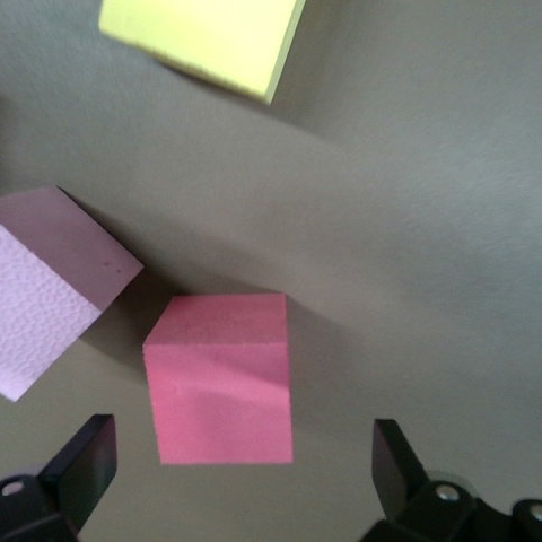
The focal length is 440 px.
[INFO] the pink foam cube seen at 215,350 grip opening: 58 mm
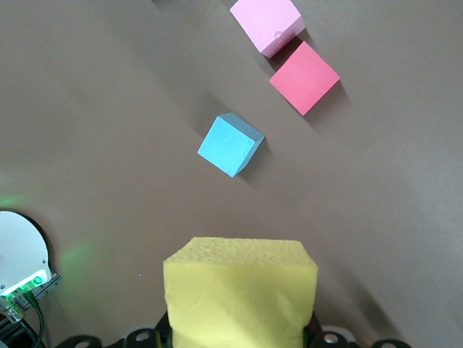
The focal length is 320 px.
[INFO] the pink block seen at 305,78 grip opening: 59 mm
